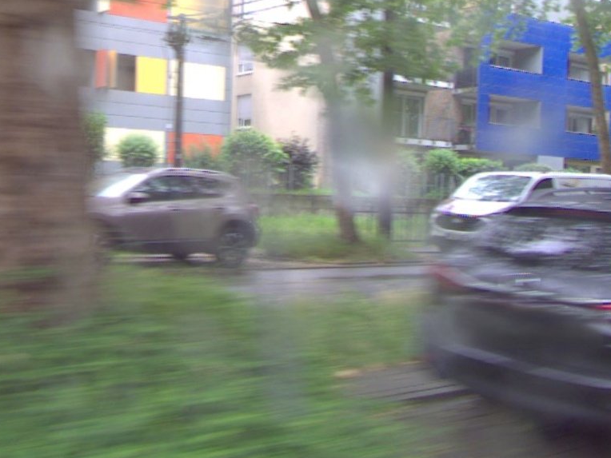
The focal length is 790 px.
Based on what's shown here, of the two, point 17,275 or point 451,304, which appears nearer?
point 17,275

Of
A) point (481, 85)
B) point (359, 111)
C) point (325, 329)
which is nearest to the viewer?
point (325, 329)

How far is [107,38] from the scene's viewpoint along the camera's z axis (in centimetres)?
2892

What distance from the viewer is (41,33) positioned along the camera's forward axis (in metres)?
3.67

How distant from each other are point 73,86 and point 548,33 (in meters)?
44.6

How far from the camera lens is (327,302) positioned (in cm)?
762

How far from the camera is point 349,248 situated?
15764mm

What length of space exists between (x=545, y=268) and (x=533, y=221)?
264 millimetres

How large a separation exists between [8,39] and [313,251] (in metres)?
11.9

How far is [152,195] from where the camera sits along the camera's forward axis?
40.6ft

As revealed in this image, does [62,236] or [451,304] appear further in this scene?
[451,304]

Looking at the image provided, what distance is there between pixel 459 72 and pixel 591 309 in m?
38.9

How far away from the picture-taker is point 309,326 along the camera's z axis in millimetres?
6234

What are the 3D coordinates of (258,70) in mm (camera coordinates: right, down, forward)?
(-2423, -7715, 39940)

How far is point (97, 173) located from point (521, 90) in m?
42.9

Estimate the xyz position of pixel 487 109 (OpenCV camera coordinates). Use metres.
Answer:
(9.44, -6.20, 45.10)

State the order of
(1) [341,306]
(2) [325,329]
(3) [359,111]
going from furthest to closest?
(3) [359,111], (1) [341,306], (2) [325,329]

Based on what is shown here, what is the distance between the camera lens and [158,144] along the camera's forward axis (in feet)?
101

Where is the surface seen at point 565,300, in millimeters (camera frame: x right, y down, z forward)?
(1300, 351, 4456)

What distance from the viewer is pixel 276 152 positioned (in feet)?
99.4

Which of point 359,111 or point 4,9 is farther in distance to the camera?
point 359,111

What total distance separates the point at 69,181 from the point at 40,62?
58 cm

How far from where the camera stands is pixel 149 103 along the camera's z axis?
30.5 metres
